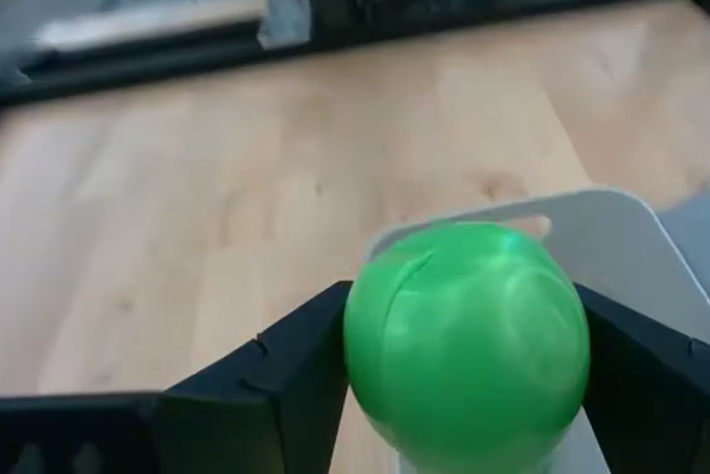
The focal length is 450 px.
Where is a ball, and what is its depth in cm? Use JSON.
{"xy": [466, 323], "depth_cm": 7.5}
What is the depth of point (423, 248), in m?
0.086
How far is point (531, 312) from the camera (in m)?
0.077
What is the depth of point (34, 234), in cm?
34.7
